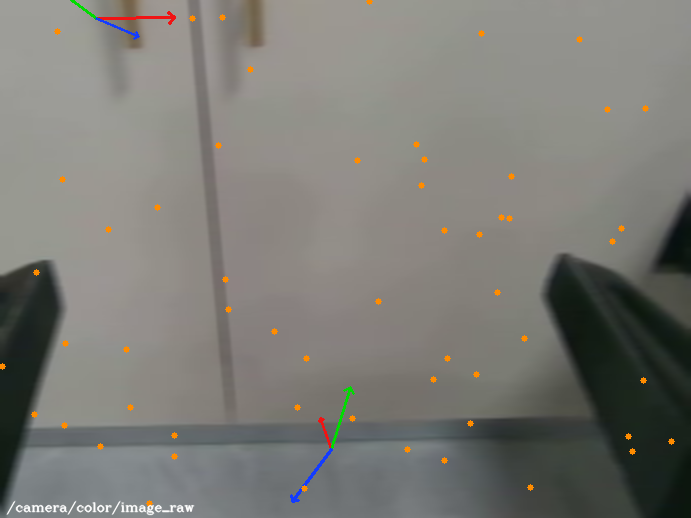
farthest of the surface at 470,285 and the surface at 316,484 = The surface at 316,484.
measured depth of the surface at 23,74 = 462 millimeters.
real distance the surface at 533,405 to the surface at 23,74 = 616 millimeters.
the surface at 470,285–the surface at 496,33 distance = 236 millimeters.
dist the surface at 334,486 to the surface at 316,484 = 23 millimeters.
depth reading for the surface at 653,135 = 562 millimeters.
